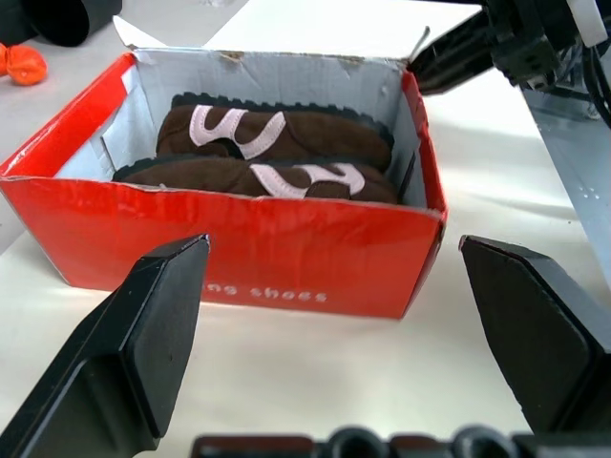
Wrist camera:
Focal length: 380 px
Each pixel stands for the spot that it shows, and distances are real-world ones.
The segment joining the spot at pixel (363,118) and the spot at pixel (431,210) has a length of 12.7 centimetres.
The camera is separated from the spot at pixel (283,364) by 18.7 centimetres.
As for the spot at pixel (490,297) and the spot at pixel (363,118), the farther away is the spot at pixel (363,118).
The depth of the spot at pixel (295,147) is 24.6 centimetres.
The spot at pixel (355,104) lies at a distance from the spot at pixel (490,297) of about 21.1 centimetres.
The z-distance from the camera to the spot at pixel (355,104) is 27.1 centimetres.
